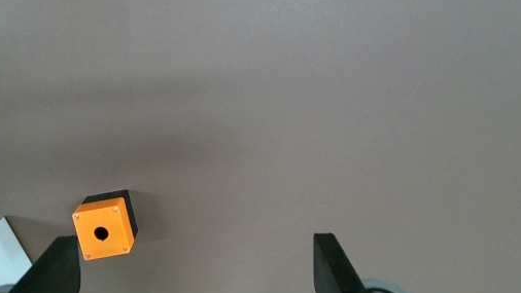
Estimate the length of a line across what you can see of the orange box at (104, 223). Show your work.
True size ≈ 10.0 cm
Edges: (98, 194), (112, 255)
Size in the image = √((112 - 98)² + (255 - 194)²) = 63 px
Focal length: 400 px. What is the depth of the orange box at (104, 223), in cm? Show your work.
Depth = focal length · true size / size in the image = 400 · 10.0 / 63 = 63.5 cm
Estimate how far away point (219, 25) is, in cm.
60.8
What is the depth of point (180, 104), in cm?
63.0
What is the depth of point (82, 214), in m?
0.601
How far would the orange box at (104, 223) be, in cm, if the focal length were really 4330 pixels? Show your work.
Depth = focal length · true size / size in the image = 4330 · 10.0 / 63 = 687.3 cm
